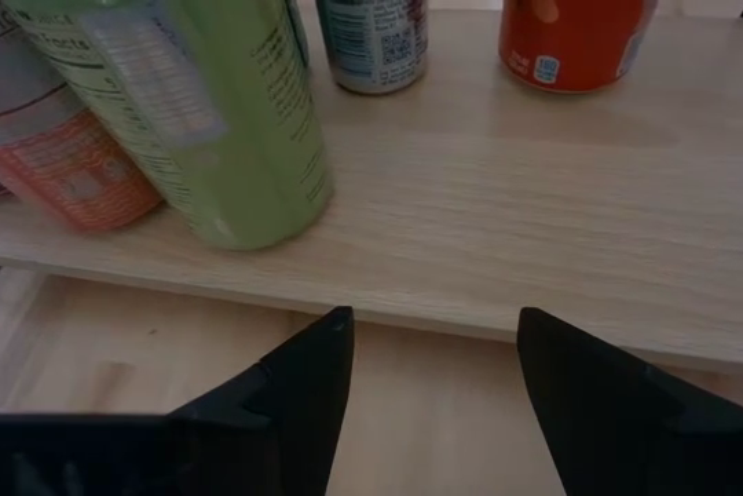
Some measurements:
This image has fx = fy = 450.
1. Right or left: which way to slide the gripper toward the light-green can at (219, 124)?
left
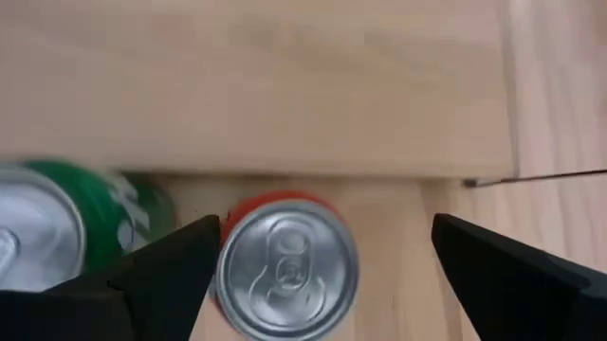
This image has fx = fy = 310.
2. Right or left: which way to slide the gripper toward the green can at (66, 232)?
left
